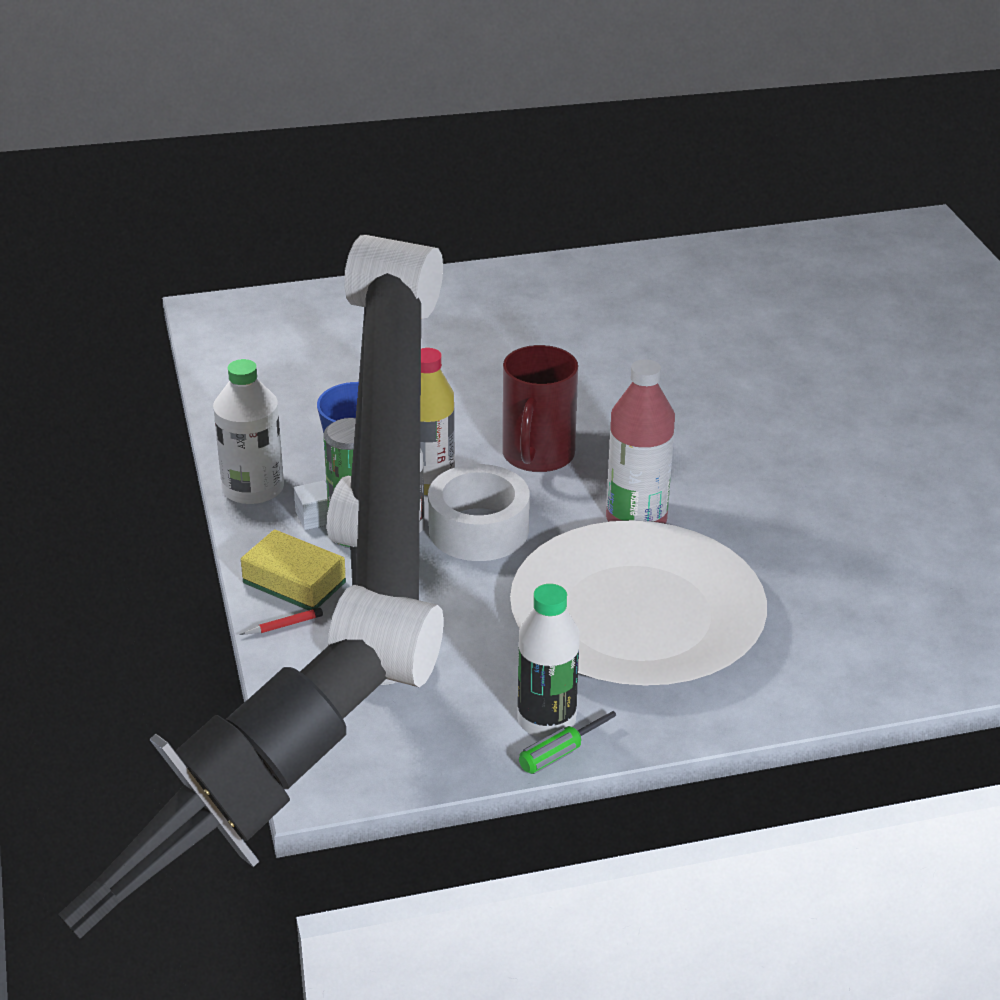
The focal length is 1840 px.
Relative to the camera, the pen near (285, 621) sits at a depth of 182 cm.
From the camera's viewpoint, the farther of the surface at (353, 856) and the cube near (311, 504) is the surface at (353, 856).
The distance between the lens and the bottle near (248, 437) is 194 cm.
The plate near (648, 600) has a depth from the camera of 186 cm.
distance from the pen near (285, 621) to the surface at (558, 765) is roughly 33 cm
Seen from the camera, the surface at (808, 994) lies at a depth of 147 cm.
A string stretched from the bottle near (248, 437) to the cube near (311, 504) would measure 10 cm.
